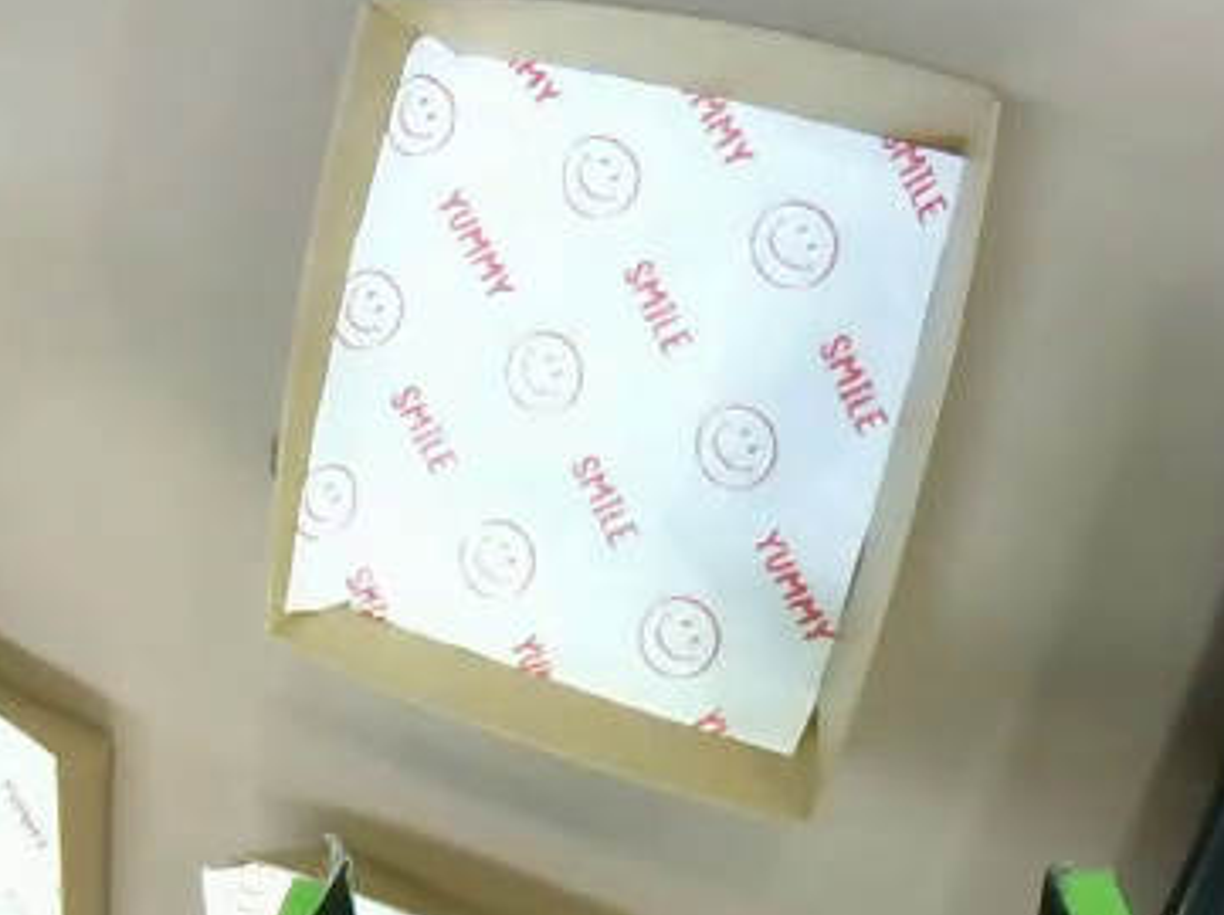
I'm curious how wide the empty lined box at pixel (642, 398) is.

5.3 inches.

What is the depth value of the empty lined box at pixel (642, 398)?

10.0 inches.

